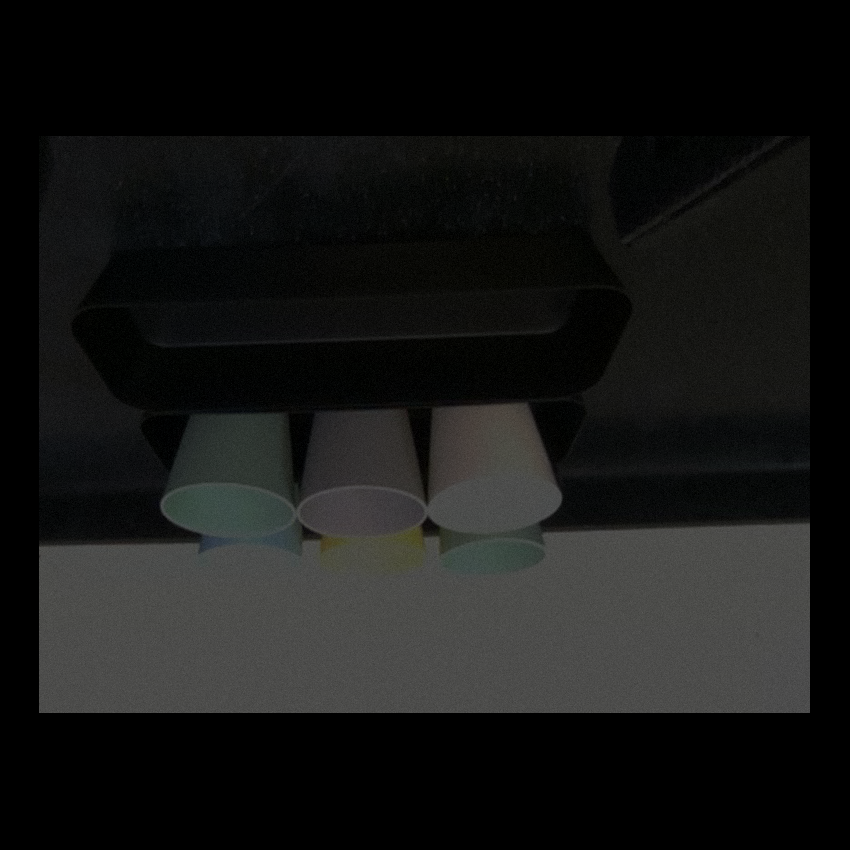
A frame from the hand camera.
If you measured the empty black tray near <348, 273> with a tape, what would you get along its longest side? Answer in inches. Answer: 10.5 inches
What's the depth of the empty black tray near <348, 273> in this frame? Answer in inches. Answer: 10.7 inches
